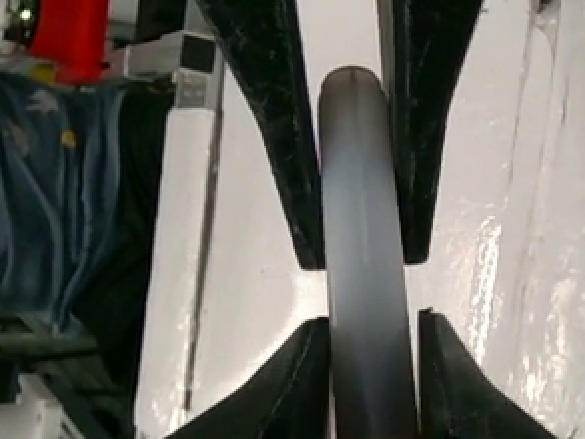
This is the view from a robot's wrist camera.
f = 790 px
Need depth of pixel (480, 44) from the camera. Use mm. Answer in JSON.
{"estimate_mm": 403}
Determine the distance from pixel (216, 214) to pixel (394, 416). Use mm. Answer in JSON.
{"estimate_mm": 589}
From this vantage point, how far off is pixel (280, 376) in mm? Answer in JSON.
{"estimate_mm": 110}
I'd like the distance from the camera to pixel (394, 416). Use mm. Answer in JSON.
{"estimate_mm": 126}
